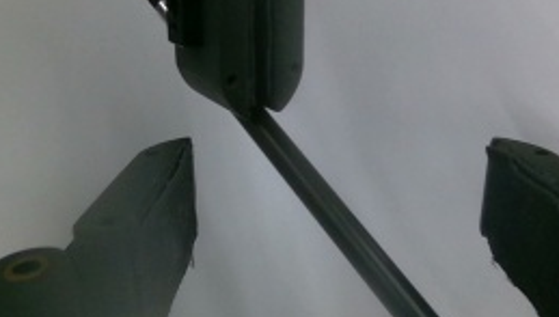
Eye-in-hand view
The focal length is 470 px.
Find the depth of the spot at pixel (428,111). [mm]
238 mm
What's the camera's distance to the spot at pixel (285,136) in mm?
115 mm
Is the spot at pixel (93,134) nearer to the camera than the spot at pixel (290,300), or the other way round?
the spot at pixel (290,300)
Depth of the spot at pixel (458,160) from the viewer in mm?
224 mm
